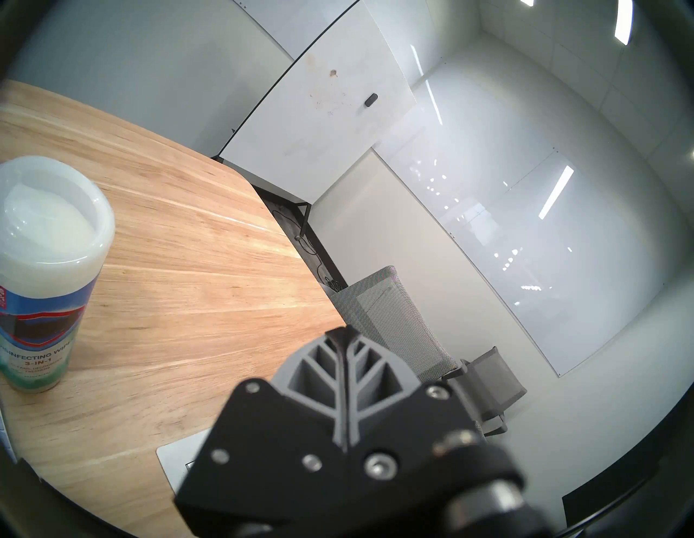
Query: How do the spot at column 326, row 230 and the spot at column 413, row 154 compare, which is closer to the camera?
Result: The spot at column 413, row 154.
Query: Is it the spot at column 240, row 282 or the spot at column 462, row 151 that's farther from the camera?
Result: The spot at column 462, row 151.
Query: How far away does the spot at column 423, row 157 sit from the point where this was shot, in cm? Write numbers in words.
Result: Two hundred fifty-nine centimetres.
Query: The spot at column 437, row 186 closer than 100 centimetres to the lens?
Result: No.
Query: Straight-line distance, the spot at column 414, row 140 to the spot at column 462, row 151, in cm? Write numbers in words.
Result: Fifty-one centimetres.
